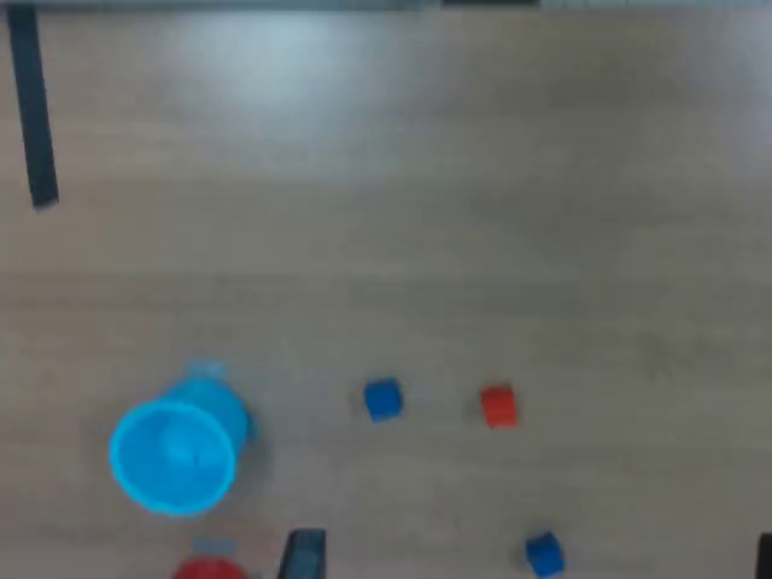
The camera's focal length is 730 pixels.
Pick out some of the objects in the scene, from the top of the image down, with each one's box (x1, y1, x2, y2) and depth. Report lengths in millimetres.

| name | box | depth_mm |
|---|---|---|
| black tape strip | [7, 5, 59, 209] | 603 |
| blue cup | [110, 375, 250, 516] | 657 |
| blue cube | [364, 378, 403, 422] | 608 |
| red cube | [480, 385, 517, 428] | 603 |
| blue cube | [526, 532, 565, 578] | 641 |

